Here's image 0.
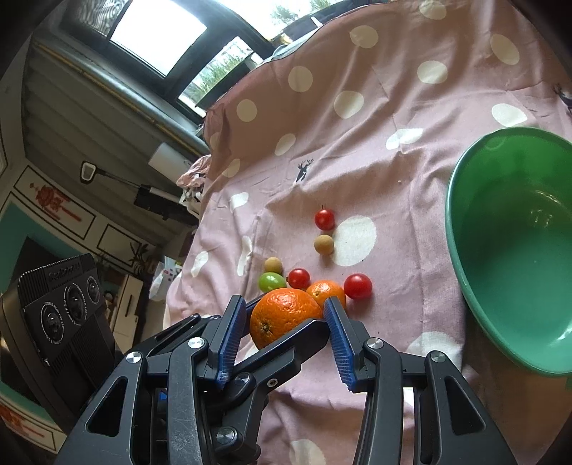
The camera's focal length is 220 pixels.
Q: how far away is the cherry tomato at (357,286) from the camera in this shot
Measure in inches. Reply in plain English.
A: Somewhere near 8.3 inches.
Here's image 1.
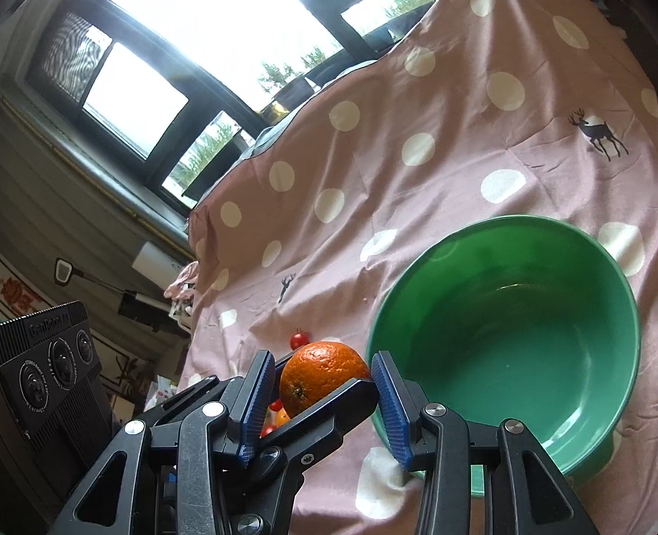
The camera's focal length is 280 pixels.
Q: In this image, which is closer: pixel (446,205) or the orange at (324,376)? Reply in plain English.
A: The orange at (324,376), by the look of it.
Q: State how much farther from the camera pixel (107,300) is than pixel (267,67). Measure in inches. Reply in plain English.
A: It's 20.8 inches farther away.
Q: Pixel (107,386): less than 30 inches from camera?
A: no
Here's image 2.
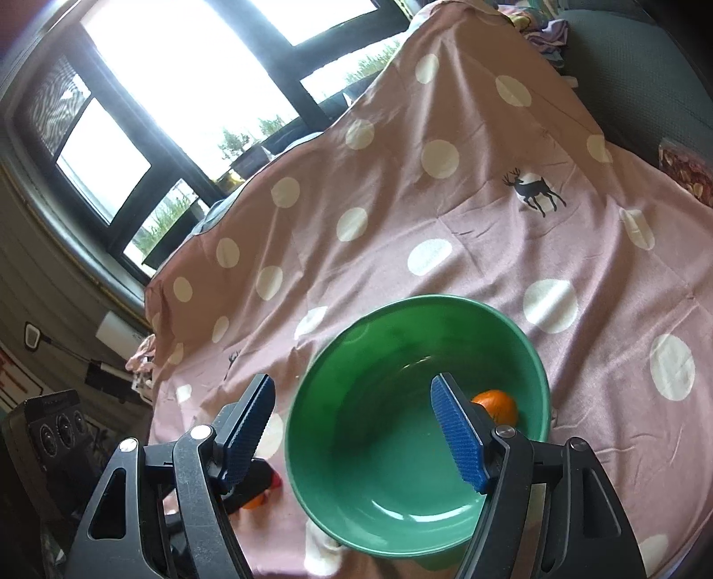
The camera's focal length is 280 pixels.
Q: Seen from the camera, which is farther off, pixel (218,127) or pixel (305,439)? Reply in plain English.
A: The farther one is pixel (218,127).
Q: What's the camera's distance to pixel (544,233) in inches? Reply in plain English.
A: Pixel (544,233) sits about 11.2 inches away.
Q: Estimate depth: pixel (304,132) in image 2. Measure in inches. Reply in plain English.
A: About 40.5 inches.
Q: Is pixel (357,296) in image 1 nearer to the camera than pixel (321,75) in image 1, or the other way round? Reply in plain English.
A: It's pixel (357,296) in image 1.
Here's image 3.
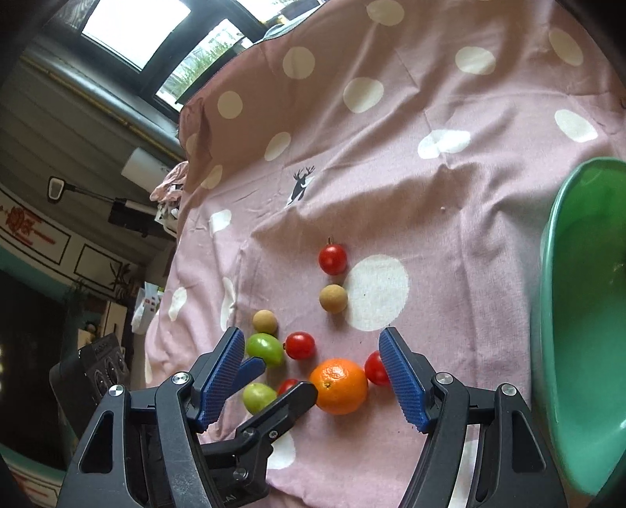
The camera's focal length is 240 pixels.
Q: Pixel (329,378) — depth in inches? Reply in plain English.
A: Roughly 6.3 inches from the viewpoint.
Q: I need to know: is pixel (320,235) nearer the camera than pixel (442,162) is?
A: no
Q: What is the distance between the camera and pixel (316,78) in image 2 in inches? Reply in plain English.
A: Its depth is about 34.3 inches.
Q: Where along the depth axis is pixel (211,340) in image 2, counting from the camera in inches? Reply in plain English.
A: It's roughly 23.6 inches from the lens.
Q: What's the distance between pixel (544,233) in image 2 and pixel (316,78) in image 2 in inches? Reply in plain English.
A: Approximately 44.8 inches.
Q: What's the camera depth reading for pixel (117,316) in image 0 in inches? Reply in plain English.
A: It's roughly 59.1 inches from the lens.
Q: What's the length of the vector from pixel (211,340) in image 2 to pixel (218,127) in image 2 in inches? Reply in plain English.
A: Close to 40.7 inches.
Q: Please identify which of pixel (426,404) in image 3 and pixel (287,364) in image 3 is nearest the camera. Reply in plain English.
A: Pixel (426,404) in image 3 is closest.
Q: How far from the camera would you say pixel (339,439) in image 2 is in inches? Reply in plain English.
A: Its depth is about 9.9 inches.
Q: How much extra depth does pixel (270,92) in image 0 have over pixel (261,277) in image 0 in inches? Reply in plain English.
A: 6.9 inches behind.
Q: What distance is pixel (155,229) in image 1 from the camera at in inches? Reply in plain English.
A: Close to 45.1 inches.
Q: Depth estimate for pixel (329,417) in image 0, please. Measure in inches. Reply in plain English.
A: Maybe 6.2 inches.
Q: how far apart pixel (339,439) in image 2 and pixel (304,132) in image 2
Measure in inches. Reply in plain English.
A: That's roughly 47.5 inches.
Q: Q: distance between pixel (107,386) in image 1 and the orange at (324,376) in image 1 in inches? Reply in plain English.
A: About 100.1 inches apart.
